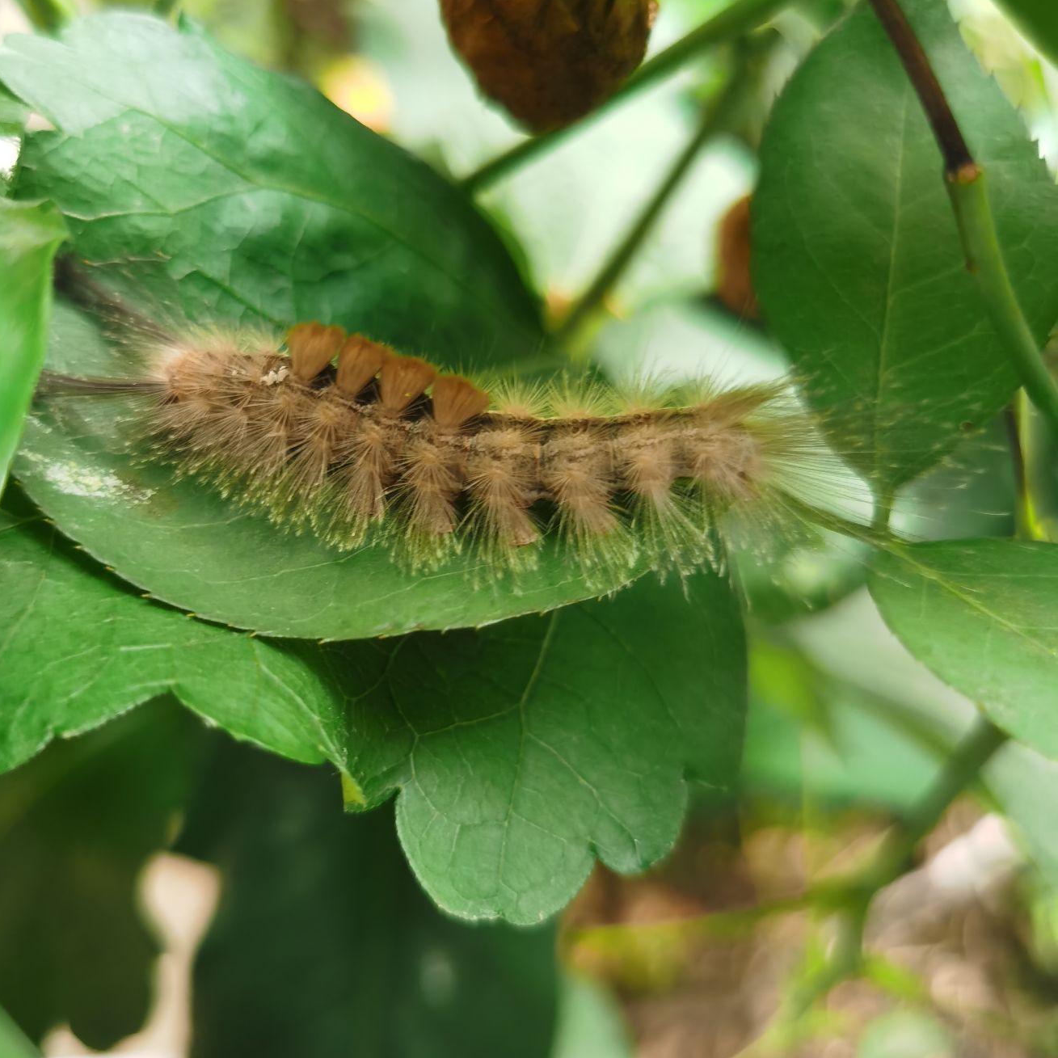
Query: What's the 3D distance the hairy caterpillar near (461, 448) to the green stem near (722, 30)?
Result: Around 2.7 cm
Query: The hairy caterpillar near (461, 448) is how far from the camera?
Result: Around 9.6 cm
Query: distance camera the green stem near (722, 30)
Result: Around 9.2 cm
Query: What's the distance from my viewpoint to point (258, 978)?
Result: Around 11.4 cm
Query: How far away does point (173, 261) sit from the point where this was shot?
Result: Around 8.0 cm
